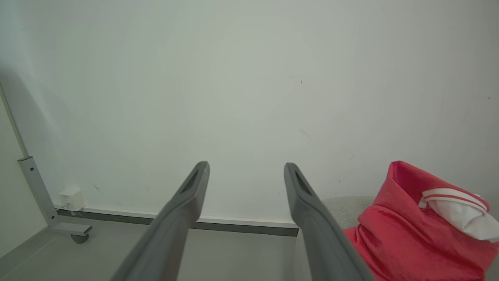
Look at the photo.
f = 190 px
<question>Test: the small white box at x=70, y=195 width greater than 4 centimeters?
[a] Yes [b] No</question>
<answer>a</answer>
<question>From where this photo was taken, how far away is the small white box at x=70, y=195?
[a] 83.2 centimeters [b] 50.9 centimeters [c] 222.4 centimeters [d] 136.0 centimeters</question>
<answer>a</answer>
